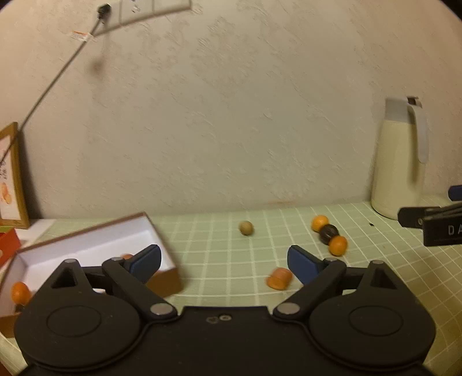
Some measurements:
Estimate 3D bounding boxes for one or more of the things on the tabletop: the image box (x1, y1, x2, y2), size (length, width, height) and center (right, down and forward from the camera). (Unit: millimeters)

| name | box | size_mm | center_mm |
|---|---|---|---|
| orange-brown cup | [266, 267, 293, 290] | [30, 20, 26] | [64, 122, 261] |

